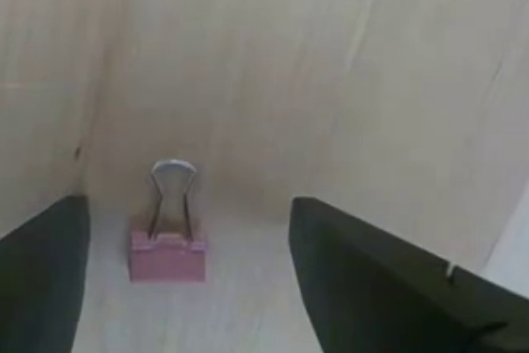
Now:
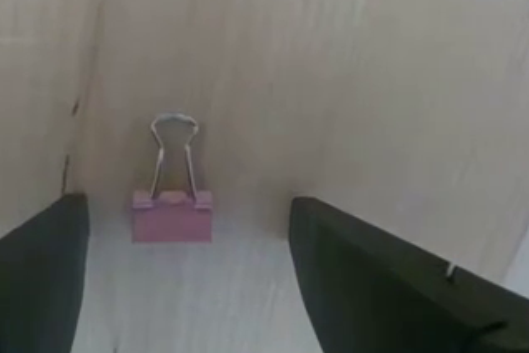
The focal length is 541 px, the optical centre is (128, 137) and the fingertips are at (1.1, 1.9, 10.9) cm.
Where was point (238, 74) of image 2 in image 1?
[236, 122]
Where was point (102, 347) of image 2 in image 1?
out of view
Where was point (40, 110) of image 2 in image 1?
[42, 152]
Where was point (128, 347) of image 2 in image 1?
out of view
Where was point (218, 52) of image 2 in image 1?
[218, 103]
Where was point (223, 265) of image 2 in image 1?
[213, 302]
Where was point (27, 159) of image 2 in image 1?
[25, 196]
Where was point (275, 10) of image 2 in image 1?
[272, 64]
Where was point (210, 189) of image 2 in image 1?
[205, 230]
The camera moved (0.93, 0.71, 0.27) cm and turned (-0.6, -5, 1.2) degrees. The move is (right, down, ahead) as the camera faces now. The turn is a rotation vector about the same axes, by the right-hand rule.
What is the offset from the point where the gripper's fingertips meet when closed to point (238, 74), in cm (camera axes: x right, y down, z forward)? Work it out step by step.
Match in image 1: (236, 122)
Lens distortion: small
Corrected for the turn = (236, 122) rotated by (0.6, 5, -1.2) degrees = (286, 113)
Disparity in x = 286 - 238 = 48 px
Pixels from centre = 286 - 128 = 158 px
Depth = (focal length * move right - pixels from centre * move ahead) / disparity = (541 * 0.93 - 158 * 0.27) / 48 = (503.13 - 42.66) / 48 = 460.47 / 48 = 9.6 cm
Right of the camera = (x - centre x) * depth / focal length = (238 - 128) * 9.6 / 541 = 2.0 cm
Down from the camera = (y - centre y) * depth / focal length = (74 - 137) * 9.6 / 541 = -1.1 cm
Offset = (right, down, depth) - fingertips = (2.0, -1.1, 9.6) - (1.1, 1.9, 10.9) = (0.9, -3.0, -1.3) cm
Between the fingers? no
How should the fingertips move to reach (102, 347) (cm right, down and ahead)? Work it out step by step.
Match in image 1: out of view, so can't triangulate
Depth by eye ~ 11.6 cm
Right of the camera = (x - centre x) * depth / focal length = (102 - 128) * 11.6 / 541 = -0.6 cm
Down from the camera = (y - centre y) * depth / focal length = (347 - 137) * 11.6 / 541 = 4.5 cm
Offset = (right, down, depth) - fingertips = (-0.6, 4.5, 11.6) - (1.1, 1.9, 10.9) = (-1.7, 2.6, 0.7) cm
Between the fingers? no
